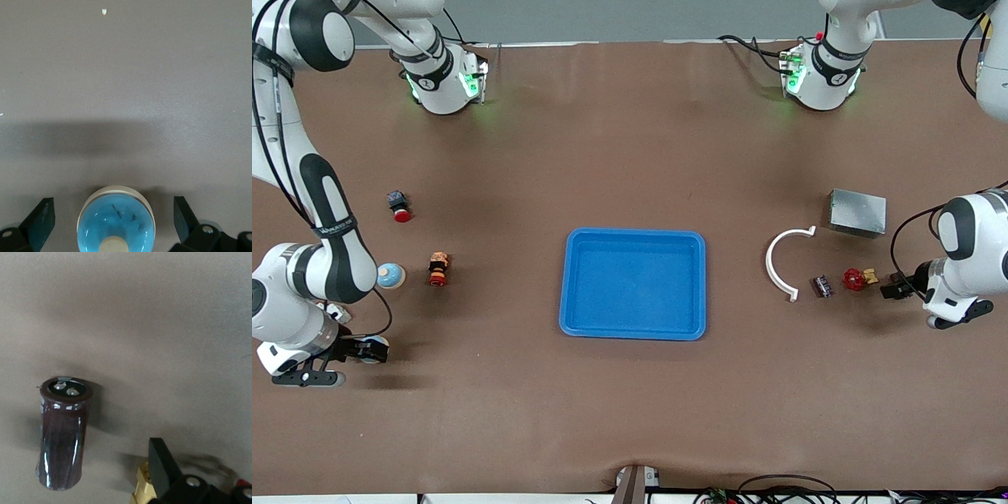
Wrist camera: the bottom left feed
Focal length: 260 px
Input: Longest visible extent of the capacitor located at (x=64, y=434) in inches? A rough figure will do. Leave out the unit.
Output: 3
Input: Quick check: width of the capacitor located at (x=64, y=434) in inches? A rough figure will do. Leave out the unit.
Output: 1
